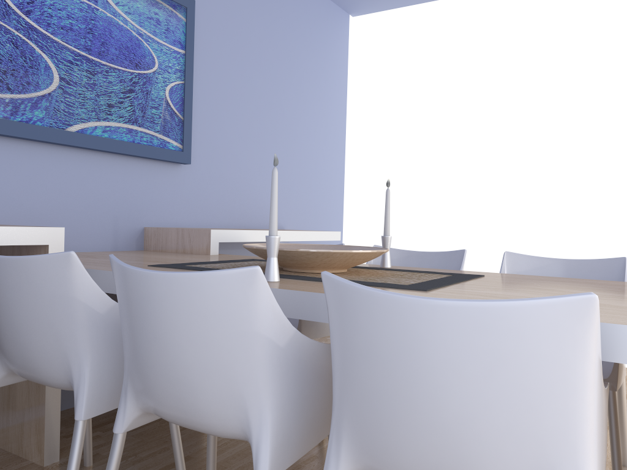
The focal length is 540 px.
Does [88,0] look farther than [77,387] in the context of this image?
Yes

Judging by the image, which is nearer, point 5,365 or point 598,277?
point 5,365

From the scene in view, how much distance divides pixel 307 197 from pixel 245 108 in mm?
945

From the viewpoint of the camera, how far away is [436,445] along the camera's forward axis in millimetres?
843

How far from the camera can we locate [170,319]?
3.61 ft

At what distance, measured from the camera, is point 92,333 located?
139 centimetres

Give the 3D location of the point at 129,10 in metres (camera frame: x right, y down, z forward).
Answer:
(-0.89, -1.09, 2.62)

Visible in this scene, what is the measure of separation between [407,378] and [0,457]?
1799 mm

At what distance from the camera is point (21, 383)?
197 centimetres

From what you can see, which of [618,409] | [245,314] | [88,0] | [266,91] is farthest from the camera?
[266,91]

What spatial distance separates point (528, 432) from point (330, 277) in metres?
0.39

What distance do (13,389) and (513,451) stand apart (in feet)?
6.11

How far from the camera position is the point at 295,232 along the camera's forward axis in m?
3.22

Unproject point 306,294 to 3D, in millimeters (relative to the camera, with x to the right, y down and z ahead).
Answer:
(-16, 138, 1266)

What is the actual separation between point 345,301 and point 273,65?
10.3ft

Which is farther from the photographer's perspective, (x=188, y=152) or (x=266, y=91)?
(x=266, y=91)

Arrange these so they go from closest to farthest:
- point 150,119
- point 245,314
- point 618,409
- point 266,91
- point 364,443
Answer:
point 364,443 < point 245,314 < point 618,409 < point 150,119 < point 266,91

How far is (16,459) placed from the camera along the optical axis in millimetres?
1949

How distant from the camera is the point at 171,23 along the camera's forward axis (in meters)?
2.85

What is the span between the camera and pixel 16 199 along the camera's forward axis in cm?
225

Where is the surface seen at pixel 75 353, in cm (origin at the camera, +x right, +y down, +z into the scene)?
(-61, 30, 138)

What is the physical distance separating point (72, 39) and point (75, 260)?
1.45 meters

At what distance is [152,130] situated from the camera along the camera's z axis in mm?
2764
